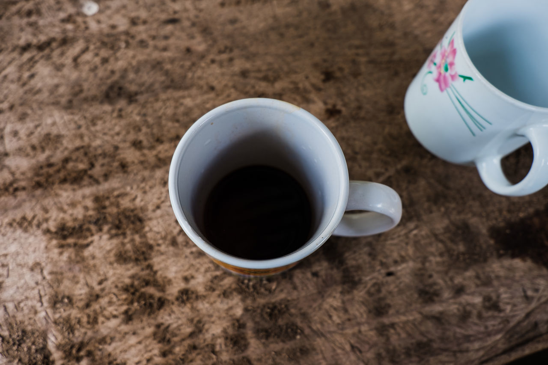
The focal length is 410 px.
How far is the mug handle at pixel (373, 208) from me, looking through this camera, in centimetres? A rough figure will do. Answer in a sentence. It's roughly 20 centimetres from the lens.
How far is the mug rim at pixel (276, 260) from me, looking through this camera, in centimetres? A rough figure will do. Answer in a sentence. It's roughly 17 centimetres from the lens.
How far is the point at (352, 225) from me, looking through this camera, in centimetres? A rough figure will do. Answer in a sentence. It's roughly 23 centimetres from the lens.
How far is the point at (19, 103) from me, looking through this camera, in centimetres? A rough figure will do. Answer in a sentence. It's roughly 28 centimetres from the lens.
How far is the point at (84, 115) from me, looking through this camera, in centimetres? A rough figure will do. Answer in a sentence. It's roughly 28 centimetres from the lens.
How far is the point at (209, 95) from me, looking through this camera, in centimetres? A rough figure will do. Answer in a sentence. It's roughly 29 centimetres from the lens.
